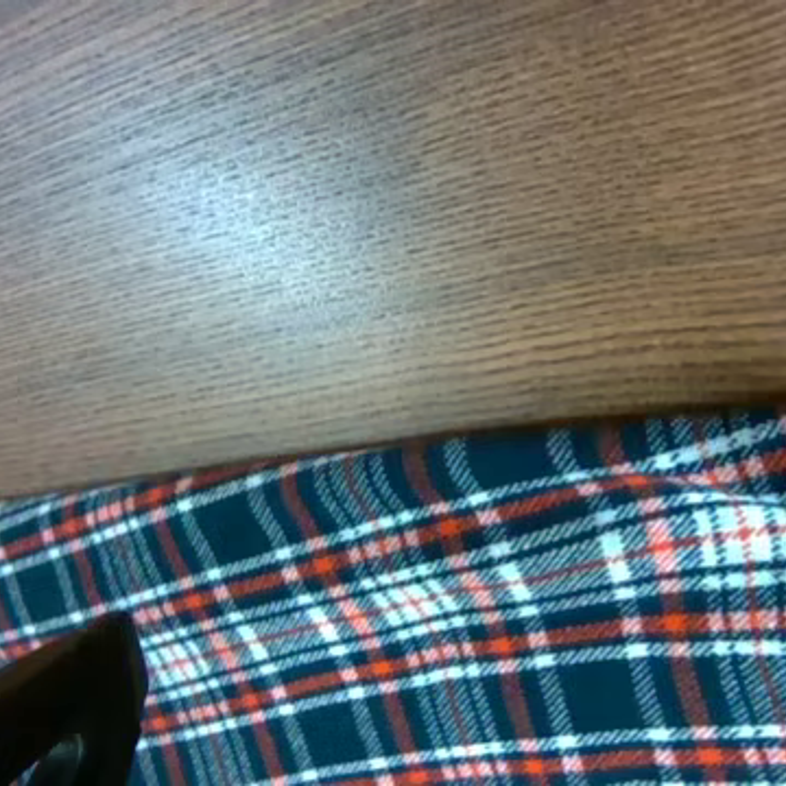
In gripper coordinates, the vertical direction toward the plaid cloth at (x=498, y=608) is down.
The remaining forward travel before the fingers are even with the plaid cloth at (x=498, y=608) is 3.0 inches.
